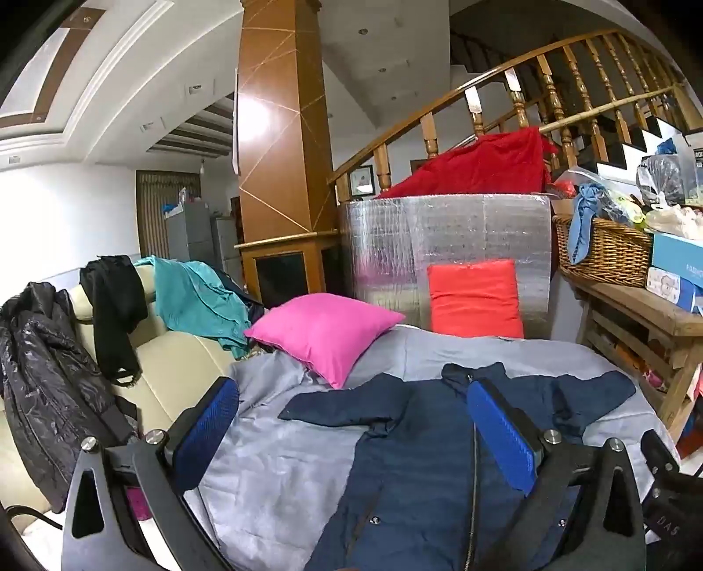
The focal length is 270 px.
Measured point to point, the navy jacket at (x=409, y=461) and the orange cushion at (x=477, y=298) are 76.9 cm apart.
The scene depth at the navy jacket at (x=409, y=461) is 42.2 cm.
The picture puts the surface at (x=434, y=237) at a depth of 112.1 cm.
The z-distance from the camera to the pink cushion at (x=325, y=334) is 73.7 cm.
